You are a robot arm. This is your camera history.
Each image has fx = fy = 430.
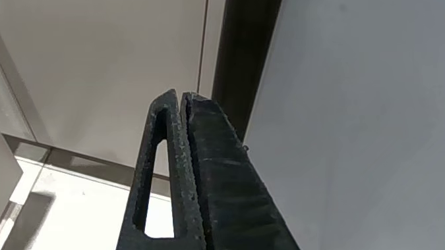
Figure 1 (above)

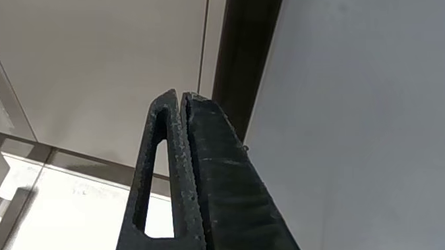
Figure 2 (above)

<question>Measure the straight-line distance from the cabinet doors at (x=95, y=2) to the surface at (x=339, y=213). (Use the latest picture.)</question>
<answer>42.9 centimetres</answer>
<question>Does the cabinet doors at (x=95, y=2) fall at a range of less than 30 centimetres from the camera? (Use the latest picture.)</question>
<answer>no</answer>
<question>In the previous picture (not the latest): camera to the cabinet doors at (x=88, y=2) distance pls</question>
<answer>48.7 centimetres</answer>
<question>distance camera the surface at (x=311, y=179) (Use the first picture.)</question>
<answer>56.0 centimetres</answer>
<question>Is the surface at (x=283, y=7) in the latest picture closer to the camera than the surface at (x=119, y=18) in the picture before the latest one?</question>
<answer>yes</answer>
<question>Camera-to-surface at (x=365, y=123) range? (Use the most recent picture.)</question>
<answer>45.0 centimetres</answer>
